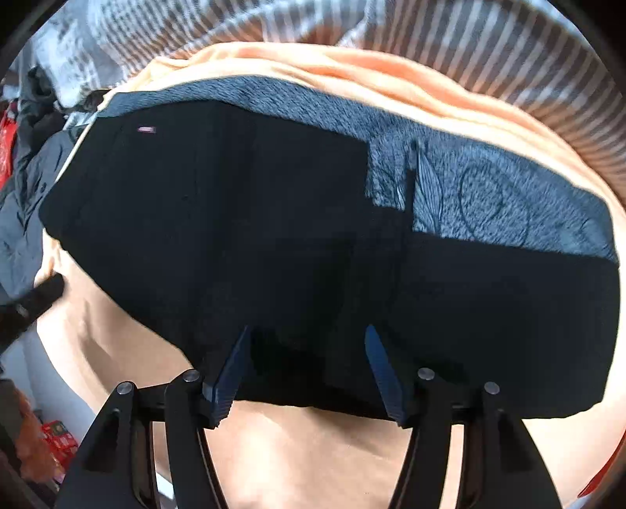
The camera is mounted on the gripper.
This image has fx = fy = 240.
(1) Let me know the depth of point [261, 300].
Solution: 14.6 centimetres.
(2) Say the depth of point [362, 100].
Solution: 14.6 centimetres.
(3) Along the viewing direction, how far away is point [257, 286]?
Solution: 14.7 centimetres.
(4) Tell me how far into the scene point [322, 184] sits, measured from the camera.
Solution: 14.4 centimetres.
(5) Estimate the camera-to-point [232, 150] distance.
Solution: 15.2 centimetres.
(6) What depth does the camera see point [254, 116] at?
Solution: 15.3 centimetres.
